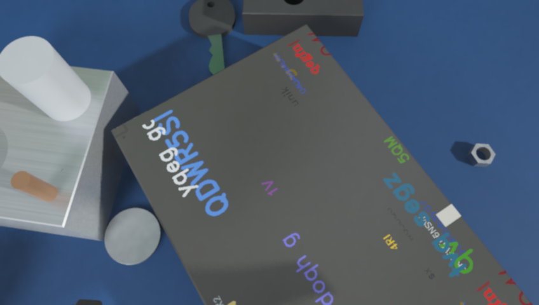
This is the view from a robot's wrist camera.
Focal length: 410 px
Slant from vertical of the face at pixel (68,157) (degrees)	90
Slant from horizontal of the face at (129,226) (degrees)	0
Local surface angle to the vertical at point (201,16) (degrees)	90
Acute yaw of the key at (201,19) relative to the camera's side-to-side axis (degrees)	83
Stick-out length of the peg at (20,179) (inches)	0.7
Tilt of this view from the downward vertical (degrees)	20
